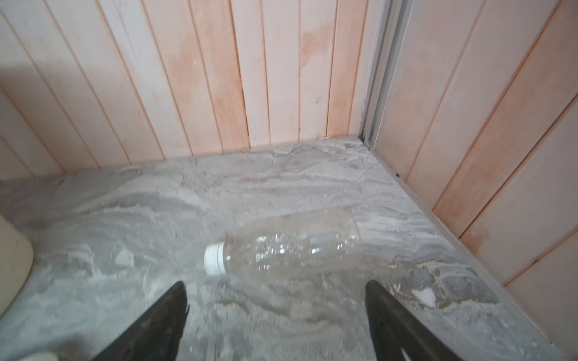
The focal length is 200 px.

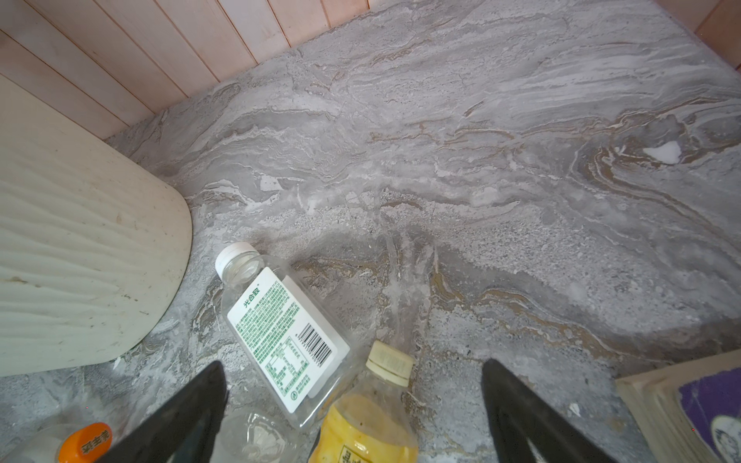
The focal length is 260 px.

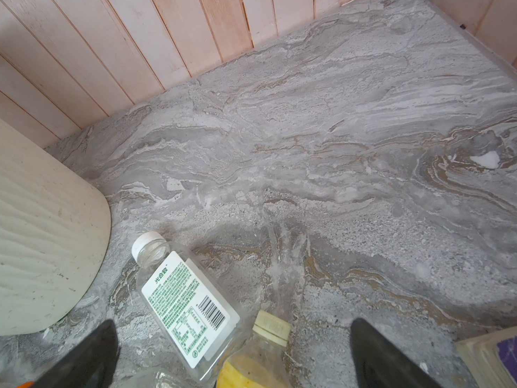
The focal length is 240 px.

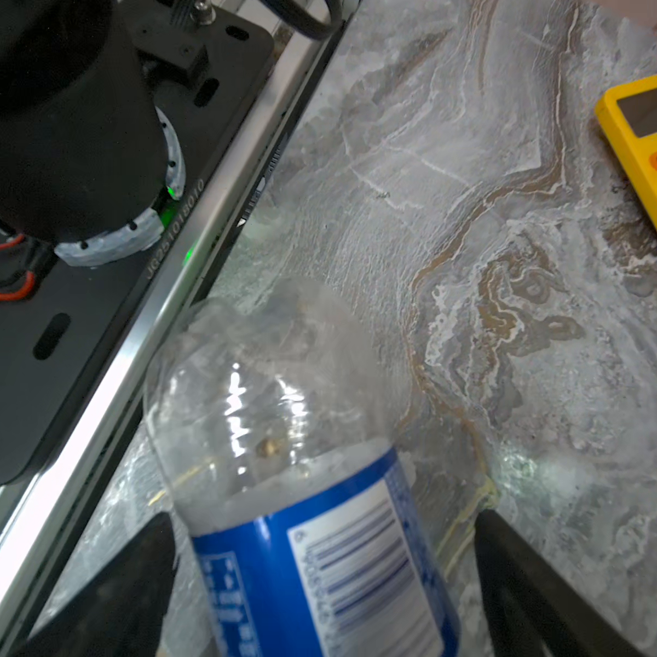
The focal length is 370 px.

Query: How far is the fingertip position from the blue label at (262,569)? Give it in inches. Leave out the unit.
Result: 1.0
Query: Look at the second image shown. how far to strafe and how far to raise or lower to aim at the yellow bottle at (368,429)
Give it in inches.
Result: right: 0.4, then down: 3.0
